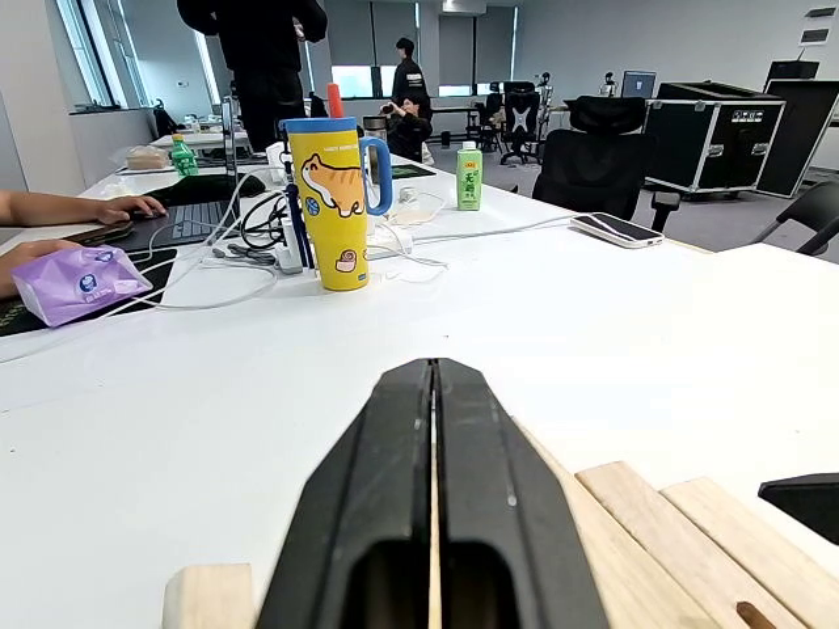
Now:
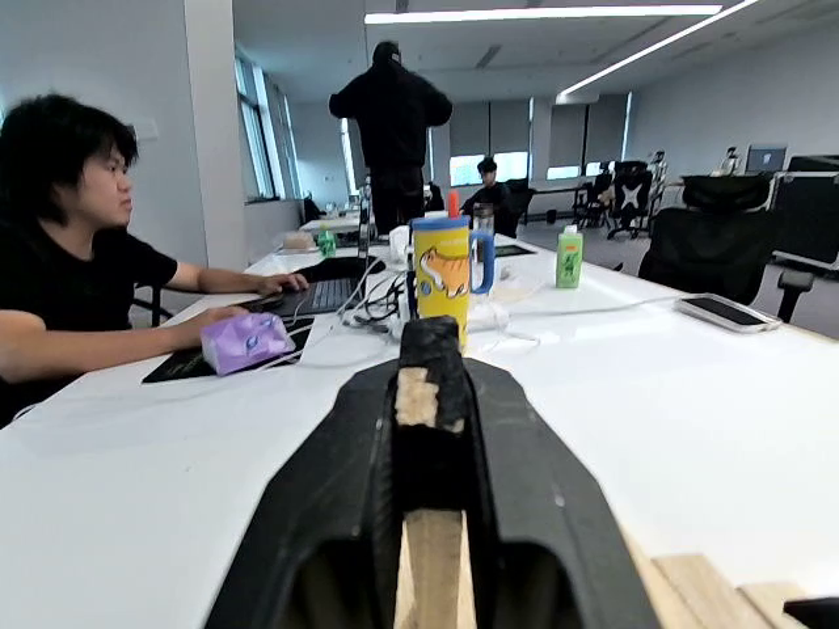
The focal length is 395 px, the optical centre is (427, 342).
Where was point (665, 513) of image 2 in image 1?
[580, 424]
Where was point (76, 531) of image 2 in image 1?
out of view
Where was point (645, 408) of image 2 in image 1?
[552, 324]
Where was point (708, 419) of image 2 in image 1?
[609, 330]
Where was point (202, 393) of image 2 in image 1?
[31, 352]
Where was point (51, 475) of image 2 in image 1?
out of view
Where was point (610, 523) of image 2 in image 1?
on the gripper
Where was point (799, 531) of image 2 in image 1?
[699, 427]
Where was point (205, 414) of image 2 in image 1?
[30, 380]
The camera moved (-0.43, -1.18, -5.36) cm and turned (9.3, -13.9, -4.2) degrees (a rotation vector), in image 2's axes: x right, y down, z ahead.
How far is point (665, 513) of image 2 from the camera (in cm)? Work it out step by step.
In image 1: (580, 424)
Lens distortion: small
With the camera's turn undone = (580, 424) rotated by (-9.3, 13.9, 4.2) degrees = (707, 529)
Disparity in x = 707 - 665 = 42 px
Pixels from centre = 707 - 427 = 280 px
Depth = (focal length · move right - pixels from centre · move ahead) / disparity = (395 · (-0.43) - 280 · (-5.36)) / 42 = (-169.85 - (-1500.8)) / 42 = 1330.95 / 42 = 31.7 cm
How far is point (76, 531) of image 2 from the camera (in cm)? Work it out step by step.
In image 1: out of view, so can't triangulate
Estimated depth ≈ 33.4 cm
